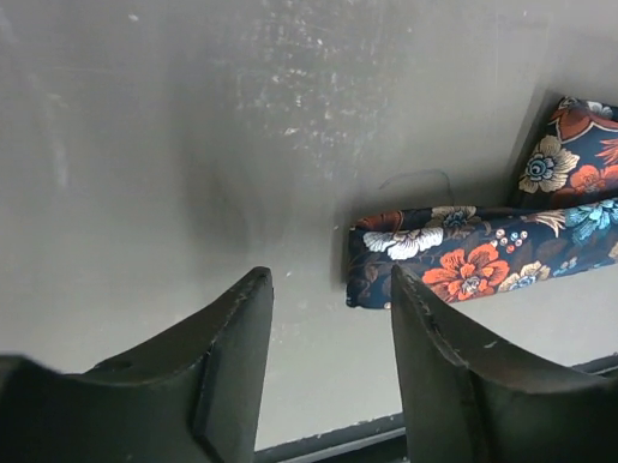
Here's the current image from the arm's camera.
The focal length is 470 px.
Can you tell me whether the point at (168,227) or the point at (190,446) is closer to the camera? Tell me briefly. The point at (190,446) is in front.
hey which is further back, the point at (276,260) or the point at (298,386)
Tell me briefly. Looks like the point at (298,386).
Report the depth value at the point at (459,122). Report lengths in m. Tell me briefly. Its depth is about 0.163 metres.
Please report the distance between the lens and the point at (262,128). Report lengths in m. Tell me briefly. Depth: 0.137 metres.
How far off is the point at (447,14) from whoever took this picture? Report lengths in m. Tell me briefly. The depth is 0.141 metres.
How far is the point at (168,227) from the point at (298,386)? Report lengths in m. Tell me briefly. It comes to 0.095 metres.
